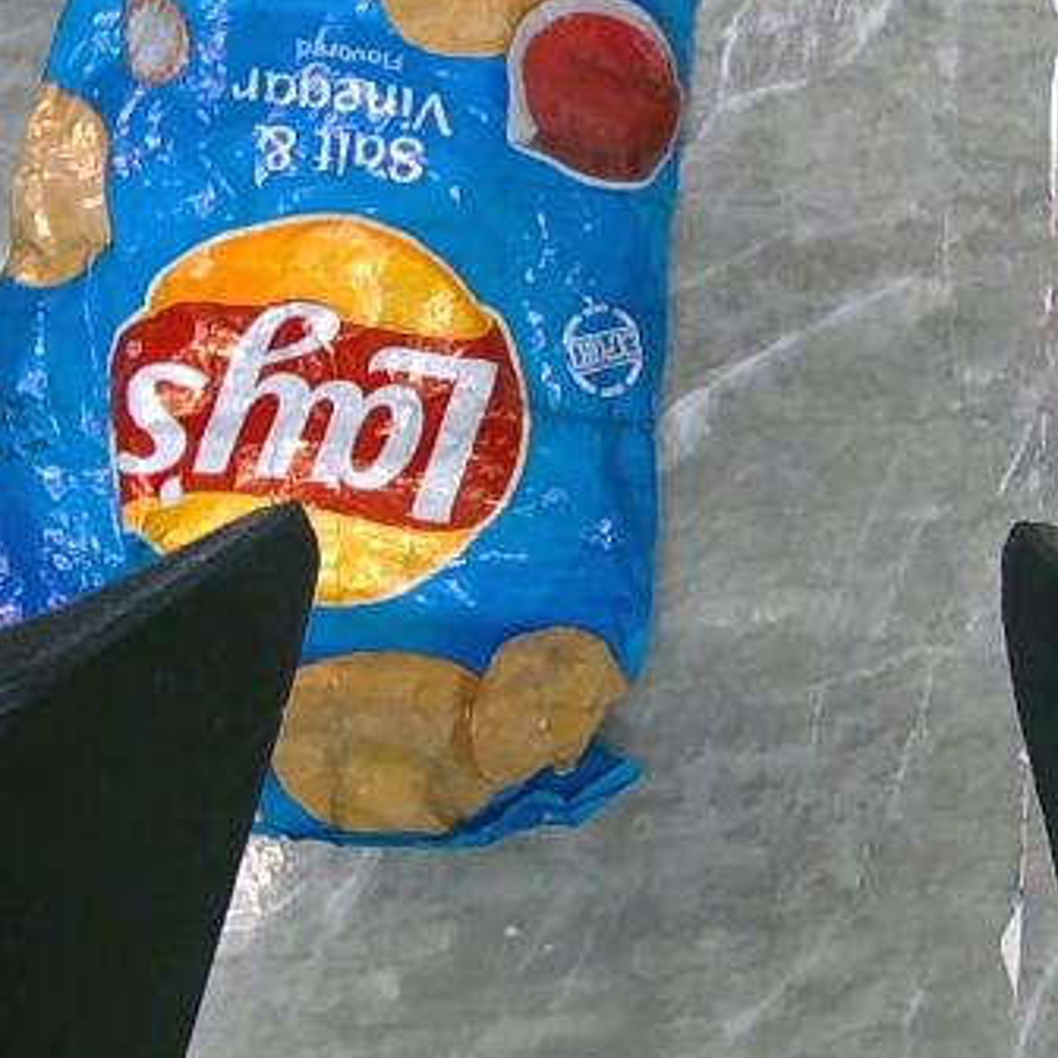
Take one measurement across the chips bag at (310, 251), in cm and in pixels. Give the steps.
Actual span ≈ 16.6 cm
Edge pixels: (13, 190), (664, 324)
Span in the image = √((664 − 13)² + (324 − 190)²) = 665 px
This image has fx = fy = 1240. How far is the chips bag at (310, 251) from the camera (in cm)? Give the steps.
Depth = focal length × actual span / span in the image = 1240 × 16.6 / 665 = 31.0 cm
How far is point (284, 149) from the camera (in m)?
0.301
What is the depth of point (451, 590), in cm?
30.7
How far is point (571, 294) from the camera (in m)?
0.322
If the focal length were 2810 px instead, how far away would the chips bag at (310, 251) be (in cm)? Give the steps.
Depth = focal length × actual span / span in the image = 2810 × 16.6 / 665 = 70.1 cm
